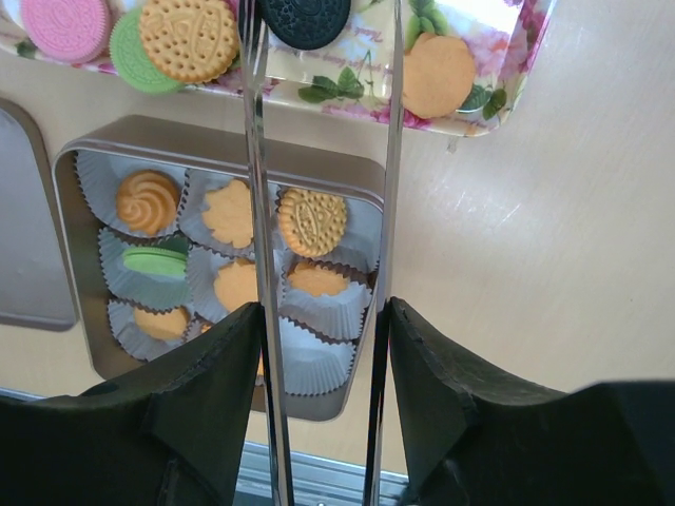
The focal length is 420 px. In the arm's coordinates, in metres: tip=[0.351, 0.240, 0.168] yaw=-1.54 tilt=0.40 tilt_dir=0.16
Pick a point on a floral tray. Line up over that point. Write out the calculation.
Floral tray: at (339, 79)
Spot straight below the gripper: (341, 195)
Error right in the image ≈ -0.001 m
Error up in the image ≈ 0.067 m
Image right, in the arm's axes = (cos(yaw), sin(yaw)) = (cos(-1.54), sin(-1.54)) = (0.031, -1.000)
Image up, in the arm's axes = (-sin(yaw), cos(yaw)) = (1.000, 0.031)
Move = error right × image right + error up × image up = -0.001 × (0.031, -1.000) + 0.067 × (1.000, 0.031) = (0.067, 0.003) m
Target = tip + move = (0.351, 0.240) + (0.067, 0.003) = (0.418, 0.243) m
Length of the move = √(0.067² + 0.003²) = 0.067 m
Lined up before the move (within 0.02 m)? 0.067 ≥ 0.02, so no
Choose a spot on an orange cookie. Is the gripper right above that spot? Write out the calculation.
Orange cookie: at (228, 216)
Spot straight below the gripper: (341, 195)
Error right in the image ≈ -0.072 m
Error up in the image ≈ -0.013 m
Image right, in the arm's axes = (cos(yaw), sin(yaw)) = (cos(-1.54), sin(-1.54)) = (0.031, -1.000)
Image up, in the arm's axes = (-sin(yaw), cos(yaw)) = (1.000, 0.031)
Move = error right × image right + error up × image up = -0.072 × (0.031, -1.000) + (-0.013) × (1.000, 0.031) = (-0.015, 0.072) m
Target = tip + move = (0.351, 0.240) + (-0.015, 0.072) = (0.336, 0.312) m
Length of the move = √((-0.015)² + 0.072²) = 0.074 m
Lined up (within 0.02 m)? 0.074 ≥ 0.02, so no
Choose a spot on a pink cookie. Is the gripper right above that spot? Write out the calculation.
Pink cookie: at (69, 31)
Spot straight below the gripper: (341, 195)
Error right in the image ≈ -0.140 m
Error up in the image ≈ 0.093 m
Image right, in the arm's axes = (cos(yaw), sin(yaw)) = (cos(-1.54), sin(-1.54)) = (0.031, -1.000)
Image up, in the arm's axes = (-sin(yaw), cos(yaw)) = (1.000, 0.031)
Move = error right × image right + error up × image up = -0.140 × (0.031, -1.000) + 0.093 × (1.000, 0.031) = (0.089, 0.143) m
Target = tip + move = (0.351, 0.240) + (0.089, 0.143) = (0.440, 0.383) m
Length of the move = √(0.089² + 0.143²) = 0.168 m
Lined up (within 0.02 m)? 0.168 ≥ 0.02, so no
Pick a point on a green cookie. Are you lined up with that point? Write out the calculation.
Green cookie: at (134, 67)
Spot straight below the gripper: (341, 195)
Error right in the image ≈ -0.107 m
Error up in the image ≈ 0.076 m
Image right, in the arm's axes = (cos(yaw), sin(yaw)) = (cos(-1.54), sin(-1.54)) = (0.031, -1.000)
Image up, in the arm's axes = (-sin(yaw), cos(yaw)) = (1.000, 0.031)
Move = error right × image right + error up × image up = -0.107 × (0.031, -1.000) + 0.076 × (1.000, 0.031) = (0.073, 0.109) m
Target = tip + move = (0.351, 0.240) + (0.073, 0.109) = (0.424, 0.349) m
Length of the move = √(0.073² + 0.109²) = 0.131 m
Lined up (within 0.02 m)? 0.131 ≥ 0.02, so no
